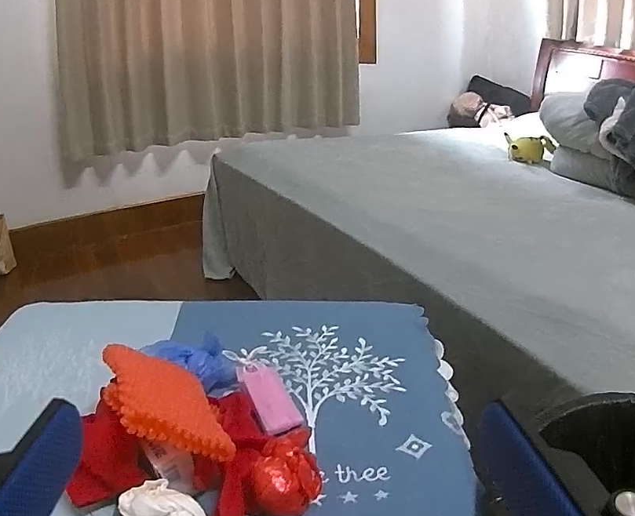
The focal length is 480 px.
At what distance from the camera does the red foil wad appear? Roughly is fine.
Answer:
13 inches
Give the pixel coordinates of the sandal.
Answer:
I'd need a view that shows the sandal, and this one doesn't.
How far back from the lens is the pink packet? Roughly is fine.
Answer:
17 inches
